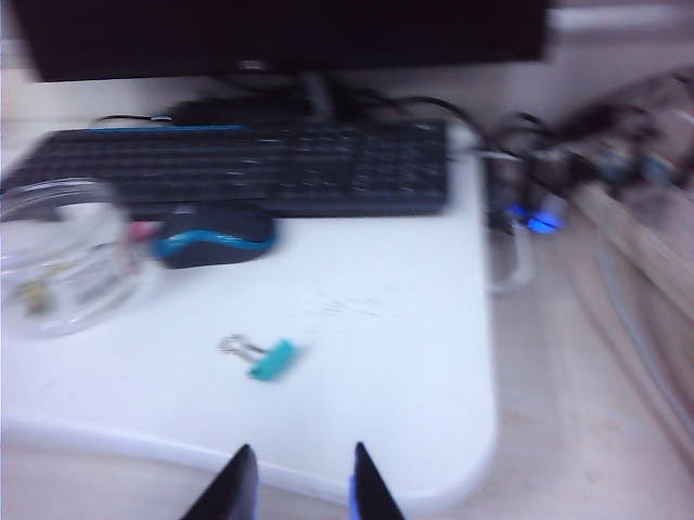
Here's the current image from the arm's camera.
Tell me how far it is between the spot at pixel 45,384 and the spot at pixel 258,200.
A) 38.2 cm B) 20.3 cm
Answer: B
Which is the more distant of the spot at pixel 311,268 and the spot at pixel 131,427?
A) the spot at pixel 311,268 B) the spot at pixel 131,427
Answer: A
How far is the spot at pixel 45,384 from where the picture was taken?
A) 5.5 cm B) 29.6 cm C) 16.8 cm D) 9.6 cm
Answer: B
